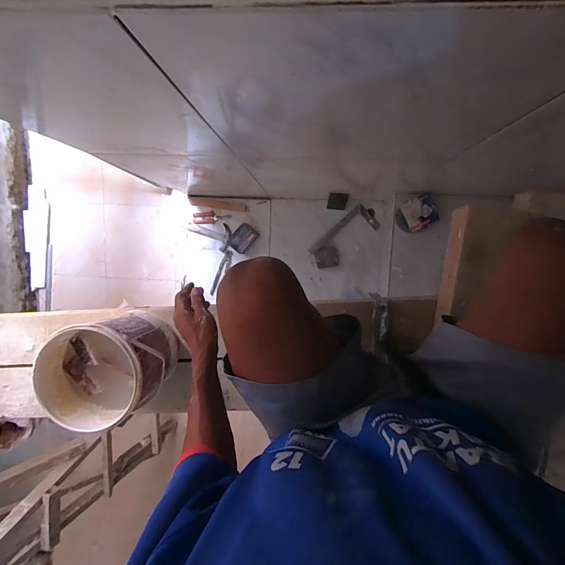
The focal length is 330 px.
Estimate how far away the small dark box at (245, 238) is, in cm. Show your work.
Opposite edges: (253, 227), (233, 249)
True size parallel to the image plane ~ 13.0 cm
Size in pixels = sqrt((253 - 233)**2 + (249 - 227)**2) = 30 px
Distance from the camera = focal length * true size / size in pixels = 330 * 13.0 / 30 = 143.0 cm
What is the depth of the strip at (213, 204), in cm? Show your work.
Opposite edges: (188, 200), (247, 208)
True size parallel to the image plane ~ 26.5 cm
Size in pixels = sqrt((247 - 188)**2 + (208 - 200)**2) = 60 px
Distance from the camera = focal length * true size / size in pixels = 330 * 26.5 / 60 = 145.8 cm
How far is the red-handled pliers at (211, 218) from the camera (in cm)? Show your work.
Opposite edges: (192, 218), (231, 216)
True size parallel to the image plane ~ 17.1 cm
Size in pixels = sqrt((231 - 192)**2 + (218 - 216)**2) = 39 px
Distance from the camera = focal length * true size / size in pixels = 330 * 17.1 / 39 = 144.7 cm
